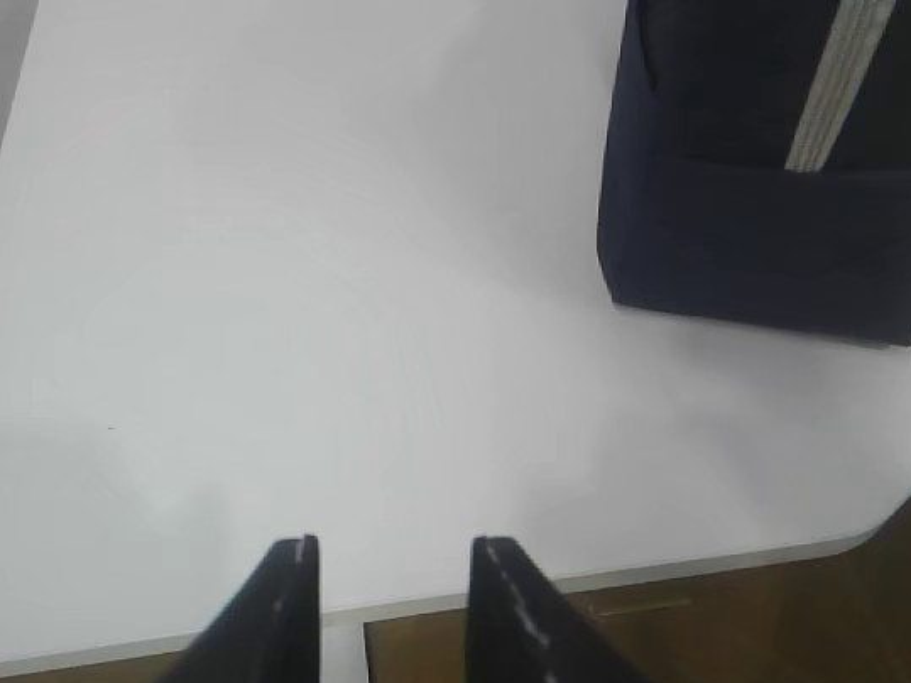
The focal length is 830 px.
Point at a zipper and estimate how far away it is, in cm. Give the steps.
Location: (854, 60)
Opposite edges: (815, 74), (857, 92)
Apparent size = sqrt((857 - 815)^2 + (92 - 74)^2) = 46 px
Physical size ≈ 1.6 cm
Depth = focal length * physical size / apparent size = 830 * 1.6 / 46 = 28.9 cm
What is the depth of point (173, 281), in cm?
46.0
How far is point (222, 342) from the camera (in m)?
0.431
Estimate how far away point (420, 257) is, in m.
0.452
